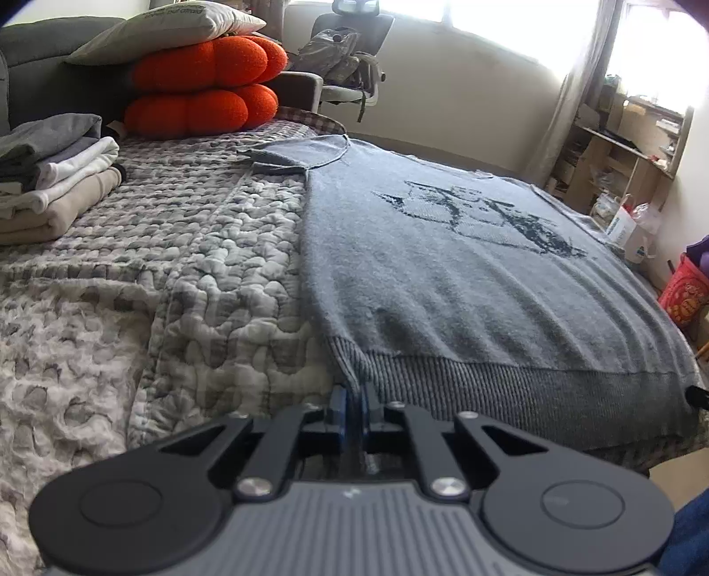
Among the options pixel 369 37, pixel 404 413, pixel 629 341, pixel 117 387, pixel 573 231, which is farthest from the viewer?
pixel 369 37

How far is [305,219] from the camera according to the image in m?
0.268

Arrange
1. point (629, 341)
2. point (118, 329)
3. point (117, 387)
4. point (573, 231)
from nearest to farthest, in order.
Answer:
point (117, 387)
point (118, 329)
point (629, 341)
point (573, 231)

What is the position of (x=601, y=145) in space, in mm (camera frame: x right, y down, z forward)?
(1950, -1304, 1776)

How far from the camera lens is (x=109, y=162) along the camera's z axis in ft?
1.101

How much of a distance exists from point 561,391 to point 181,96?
78.0cm

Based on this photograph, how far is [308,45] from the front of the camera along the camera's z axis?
4.458 ft

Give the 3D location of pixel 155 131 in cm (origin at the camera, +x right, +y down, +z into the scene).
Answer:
(-40.2, -37.3, 52.0)

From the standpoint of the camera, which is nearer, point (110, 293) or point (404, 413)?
point (404, 413)

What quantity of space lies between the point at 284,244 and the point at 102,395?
16.9 centimetres

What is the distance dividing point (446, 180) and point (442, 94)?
2.189 meters

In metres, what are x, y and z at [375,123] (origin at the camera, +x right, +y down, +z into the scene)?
(0.183, -1.420, 2.206)

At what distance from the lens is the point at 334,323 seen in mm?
188

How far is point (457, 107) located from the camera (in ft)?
6.819

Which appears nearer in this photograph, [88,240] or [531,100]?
[88,240]

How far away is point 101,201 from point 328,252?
34.8 cm

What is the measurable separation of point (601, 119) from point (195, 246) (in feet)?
10.084

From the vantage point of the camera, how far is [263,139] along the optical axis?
22.69 inches

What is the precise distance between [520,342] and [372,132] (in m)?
2.465

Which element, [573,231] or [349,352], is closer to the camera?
[349,352]

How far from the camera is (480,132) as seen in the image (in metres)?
2.190

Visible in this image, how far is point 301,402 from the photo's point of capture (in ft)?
0.557

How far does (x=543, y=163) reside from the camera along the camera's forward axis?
2078 mm
